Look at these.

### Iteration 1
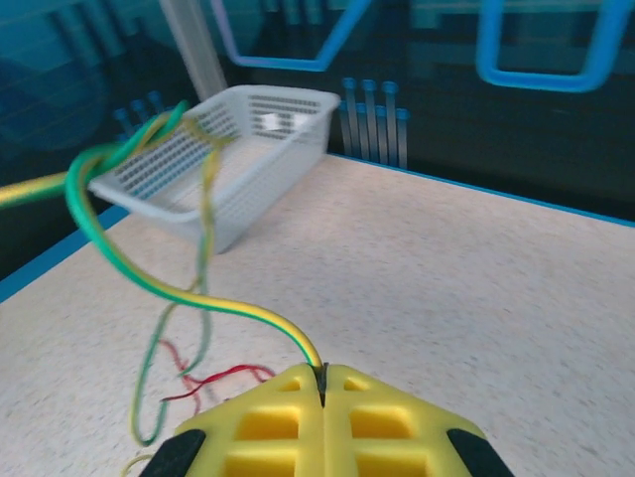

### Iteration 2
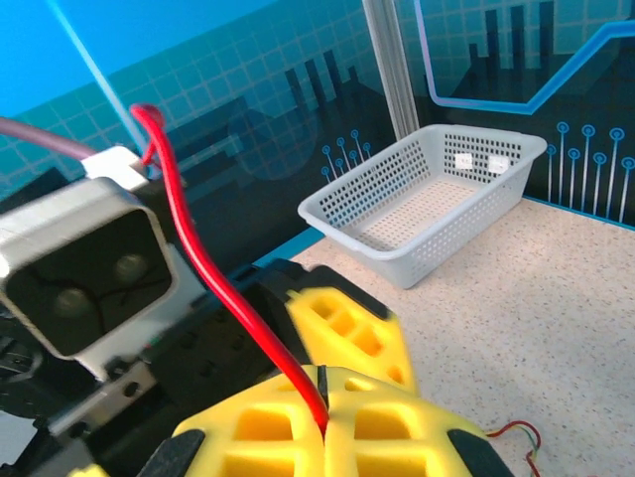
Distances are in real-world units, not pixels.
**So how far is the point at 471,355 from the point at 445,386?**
about 5.1cm

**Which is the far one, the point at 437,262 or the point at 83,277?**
the point at 437,262

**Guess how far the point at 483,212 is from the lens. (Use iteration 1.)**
about 52.1cm

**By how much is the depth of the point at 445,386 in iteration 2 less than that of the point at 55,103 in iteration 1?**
17.2cm

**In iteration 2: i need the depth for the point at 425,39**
about 70.2cm

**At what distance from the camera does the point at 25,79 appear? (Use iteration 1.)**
about 57.7cm

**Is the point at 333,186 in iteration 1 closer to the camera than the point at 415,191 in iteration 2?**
yes

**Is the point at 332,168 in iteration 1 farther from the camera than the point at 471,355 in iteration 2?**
yes

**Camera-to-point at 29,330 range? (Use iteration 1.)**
about 51.7cm

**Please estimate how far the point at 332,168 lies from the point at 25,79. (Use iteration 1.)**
about 48.8cm

